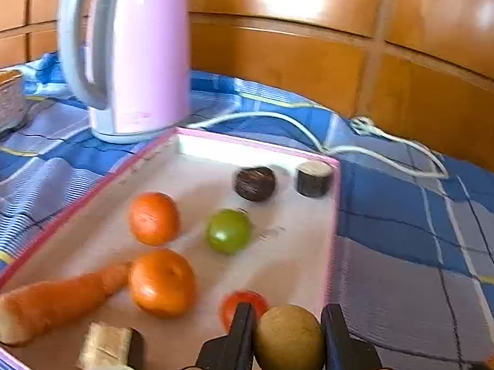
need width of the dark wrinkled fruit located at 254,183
37 millimetres
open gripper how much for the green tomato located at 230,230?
31 millimetres
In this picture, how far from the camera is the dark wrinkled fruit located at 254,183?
294 millimetres
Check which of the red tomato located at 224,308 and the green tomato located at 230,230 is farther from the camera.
The green tomato
